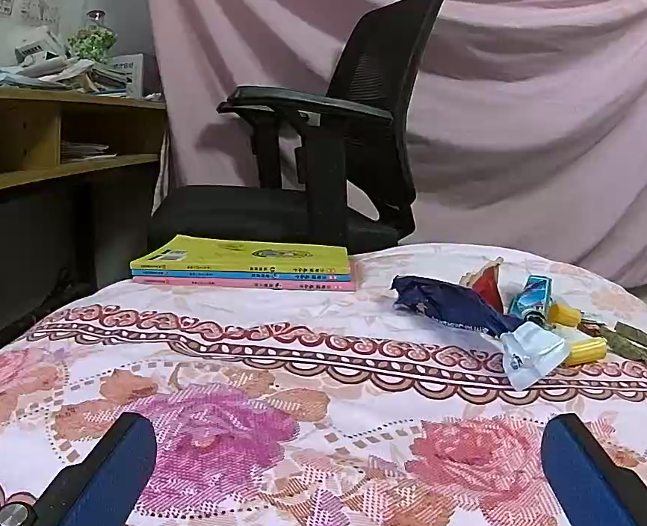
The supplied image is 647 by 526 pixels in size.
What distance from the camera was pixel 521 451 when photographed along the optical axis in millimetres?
190

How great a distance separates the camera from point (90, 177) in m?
0.88

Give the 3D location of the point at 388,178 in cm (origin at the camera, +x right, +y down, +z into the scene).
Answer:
(11.7, -15.4, 81.7)

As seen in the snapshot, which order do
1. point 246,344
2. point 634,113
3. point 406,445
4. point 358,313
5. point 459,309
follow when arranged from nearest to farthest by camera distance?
point 406,445
point 246,344
point 459,309
point 358,313
point 634,113

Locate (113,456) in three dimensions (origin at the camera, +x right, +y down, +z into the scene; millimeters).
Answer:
(-45, 40, 84)

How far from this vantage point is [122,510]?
0.269 ft

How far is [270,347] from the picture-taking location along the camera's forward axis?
27.7cm

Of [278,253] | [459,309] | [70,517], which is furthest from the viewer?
[278,253]

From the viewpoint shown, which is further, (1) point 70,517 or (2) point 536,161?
(2) point 536,161

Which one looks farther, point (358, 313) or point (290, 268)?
point (290, 268)

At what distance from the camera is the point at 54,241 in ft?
4.05

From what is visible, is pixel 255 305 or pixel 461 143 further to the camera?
pixel 461 143

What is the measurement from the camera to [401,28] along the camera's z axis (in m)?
0.77

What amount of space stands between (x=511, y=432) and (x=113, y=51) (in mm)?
1353

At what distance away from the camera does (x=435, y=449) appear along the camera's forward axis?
193mm

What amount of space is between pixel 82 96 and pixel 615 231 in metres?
1.39

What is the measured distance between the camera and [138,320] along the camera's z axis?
0.30 meters

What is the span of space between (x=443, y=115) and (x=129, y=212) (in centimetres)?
95.2

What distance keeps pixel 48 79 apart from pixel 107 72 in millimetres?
186

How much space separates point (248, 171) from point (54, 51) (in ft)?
2.08

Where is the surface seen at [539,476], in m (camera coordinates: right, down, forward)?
(0.094, 0.092, 0.169)

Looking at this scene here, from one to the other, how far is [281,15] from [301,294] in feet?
3.23

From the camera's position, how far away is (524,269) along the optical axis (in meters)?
0.47
